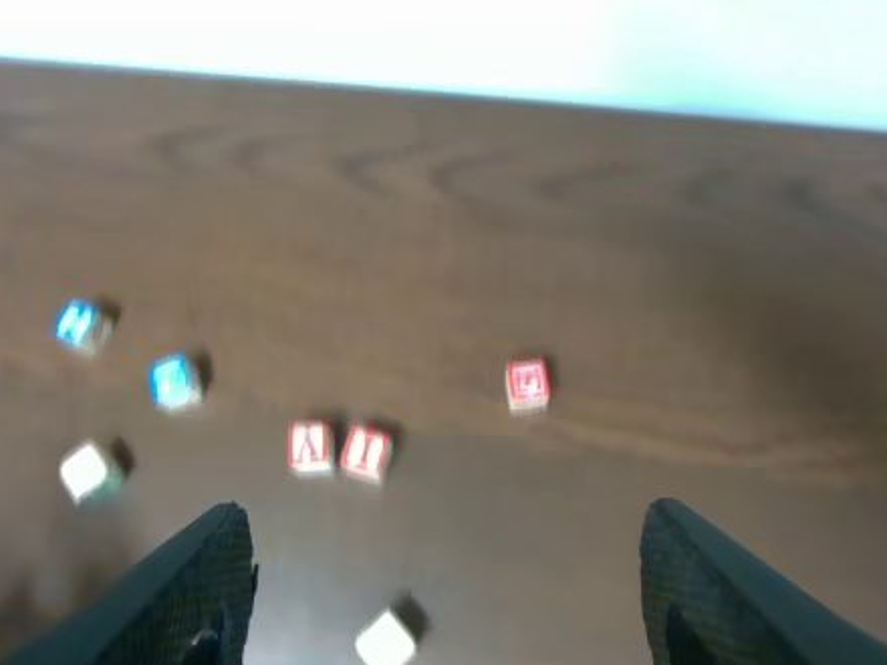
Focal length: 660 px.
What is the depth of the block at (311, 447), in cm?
52.0
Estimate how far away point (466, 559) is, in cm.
49.4
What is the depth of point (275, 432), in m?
0.545
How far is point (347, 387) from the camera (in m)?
0.557
